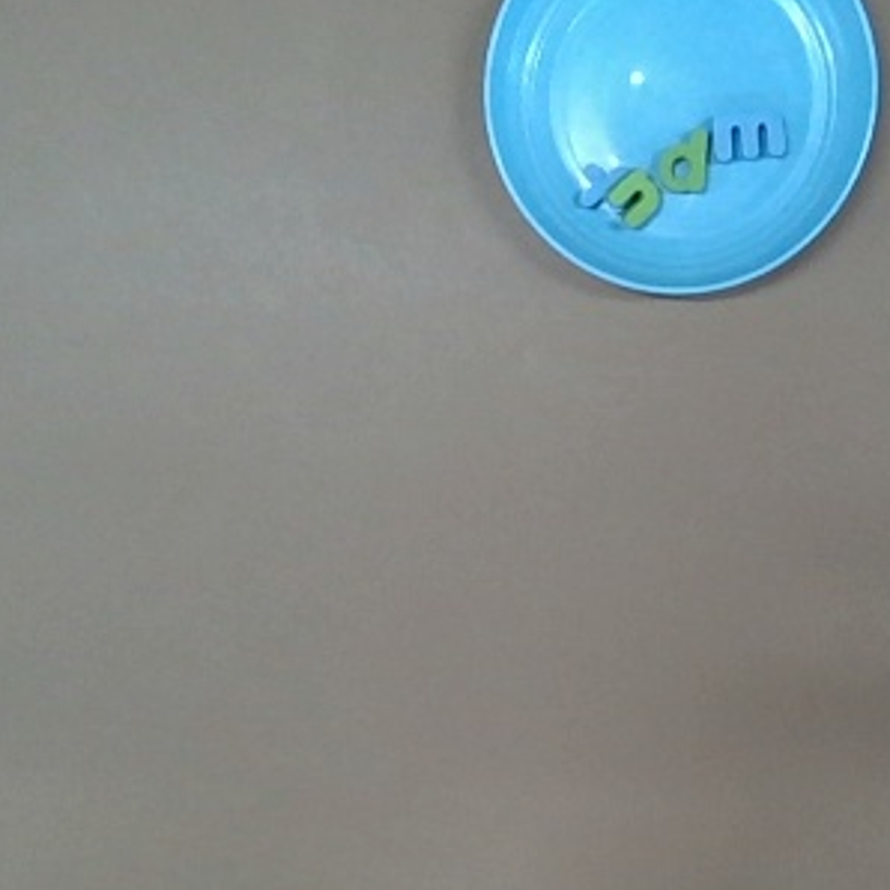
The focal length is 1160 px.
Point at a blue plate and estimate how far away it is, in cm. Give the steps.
Location: (679, 76)
Edge pixels: (485, 88), (876, 88)
Span in the image = 876 - 485 = 391 px
Real span ≈ 19.9 cm
Distance = focal length · real span / span in the image = 1160 · 19.9 / 391 = 59.0 cm
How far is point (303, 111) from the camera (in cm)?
61.5
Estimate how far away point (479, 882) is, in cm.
69.1
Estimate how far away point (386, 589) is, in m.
0.661
